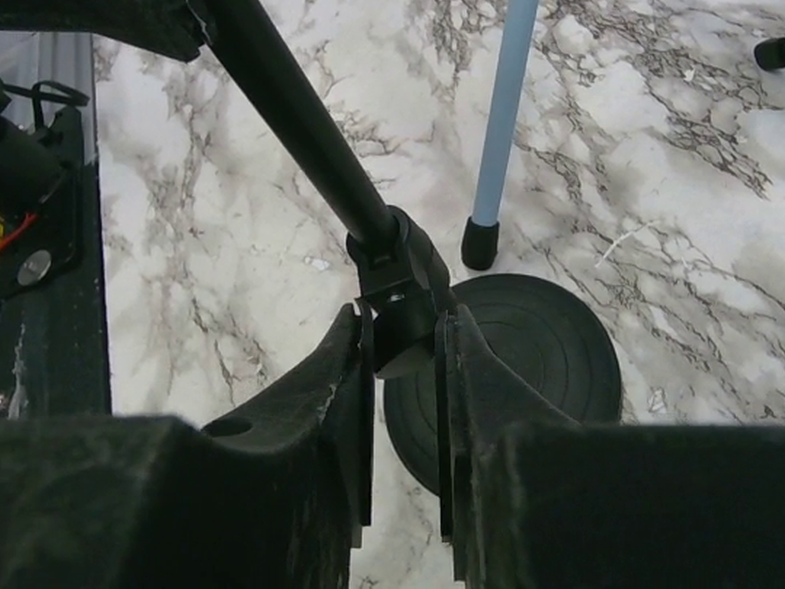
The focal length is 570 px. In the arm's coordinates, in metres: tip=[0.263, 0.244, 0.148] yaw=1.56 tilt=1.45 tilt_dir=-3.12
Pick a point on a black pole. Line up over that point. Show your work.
Black pole: pixel (295, 95)
Going straight down, the gripper lands at: (415, 318)
Gap right in the picture ≈ -0.002 m
Gap up in the picture ≈ 0.018 m
Picture right, in the arm's axes = (cos(yaw), sin(yaw)) = (cos(1.56), sin(1.56)) = (0.011, 1.000)
Picture up, in the arm's axes = (-sin(yaw), cos(yaw)) = (-1.000, 0.011)
Move = gap right × picture right + gap up × picture up = -0.002 × (0.011, 1.000) + 0.018 × (-1.000, 0.011) = (-0.018, -0.002) m
Goal = tip + move = (0.263, 0.244) + (-0.018, -0.002) = (0.245, 0.242) m
Distance to move = √((-0.018)² + (-0.002)²) = 0.018 m
Already lined up (within 0.02 m)? 0.018 < 0.02, so yes
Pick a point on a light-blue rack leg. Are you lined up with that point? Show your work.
Light-blue rack leg: pixel (505, 82)
Going straight down, the gripper lands at: (415, 318)
Gap right in the picture ≈ 0.024 m
Gap up in the picture ≈ 0.139 m
Picture right, in the arm's axes = (cos(yaw), sin(yaw)) = (cos(1.56), sin(1.56)) = (0.011, 1.000)
Picture up, in the arm's axes = (-sin(yaw), cos(yaw)) = (-1.000, 0.011)
Move = gap right × picture right + gap up × picture up = 0.024 × (0.011, 1.000) + 0.139 × (-1.000, 0.011) = (-0.139, 0.026) m
Goal = tip + move = (0.263, 0.244) + (-0.139, 0.026) = (0.124, 0.270) m
Distance to move = √((-0.139)² + 0.026²) = 0.141 m
Lined up (within 0.02 m)? 0.141 ≥ 0.02, so no
